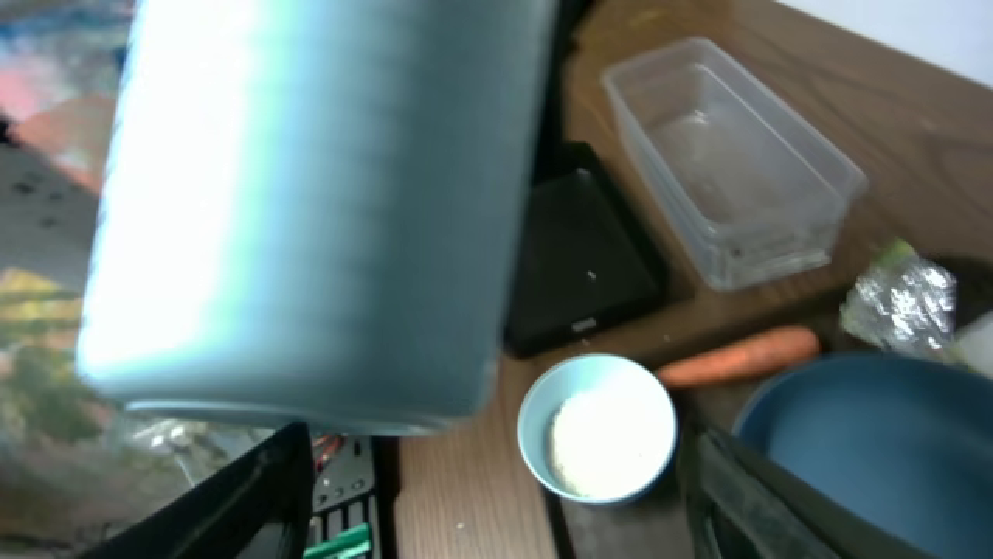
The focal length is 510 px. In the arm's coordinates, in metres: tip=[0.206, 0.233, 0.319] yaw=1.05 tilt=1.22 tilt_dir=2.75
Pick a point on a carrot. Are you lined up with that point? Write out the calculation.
Carrot: pixel (737, 357)
Going straight down, the gripper lands at: (490, 461)
Gap right in the image ≈ 0.105 m
Gap up in the image ≈ 0.199 m
Image right, in the arm's axes = (cos(yaw), sin(yaw)) = (cos(1.05), sin(1.05)) = (0.498, 0.867)
Image up, in the arm's axes = (-sin(yaw), cos(yaw)) = (-0.867, 0.498)
Move = gap right × image right + gap up × image up = 0.105 × (0.498, 0.867) + 0.199 × (-0.867, 0.498) = (-0.120, 0.190) m
Target = tip + move = (0.206, 0.233) + (-0.120, 0.190) = (0.086, 0.423) m
Length of the move = √((-0.120)² + 0.190²) = 0.225 m
Lined up (within 0.02 m)? 0.225 ≥ 0.02, so no
